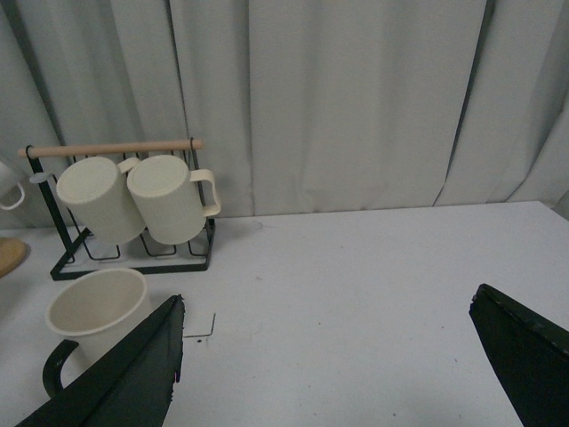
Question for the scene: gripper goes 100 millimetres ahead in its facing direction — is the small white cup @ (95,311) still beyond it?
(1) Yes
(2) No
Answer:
(1) Yes
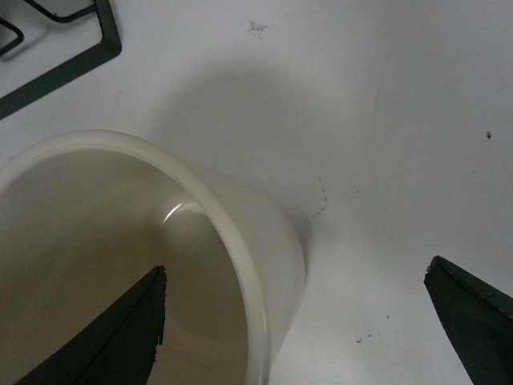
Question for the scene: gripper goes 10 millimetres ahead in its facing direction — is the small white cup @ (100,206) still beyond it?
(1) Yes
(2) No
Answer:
(1) Yes
